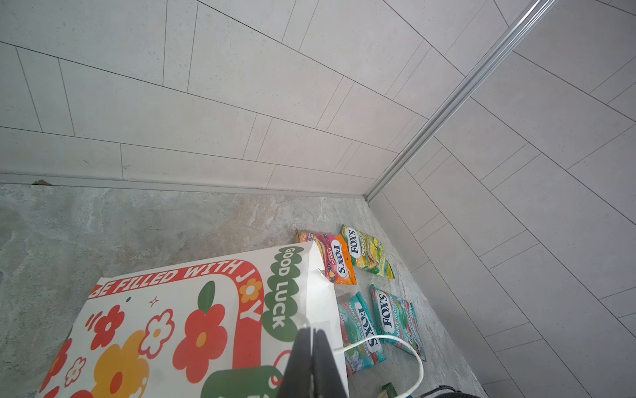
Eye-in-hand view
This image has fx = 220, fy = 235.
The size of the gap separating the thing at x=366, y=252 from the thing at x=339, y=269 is 21 mm.
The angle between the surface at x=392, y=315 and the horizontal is 2°.
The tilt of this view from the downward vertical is 56°.
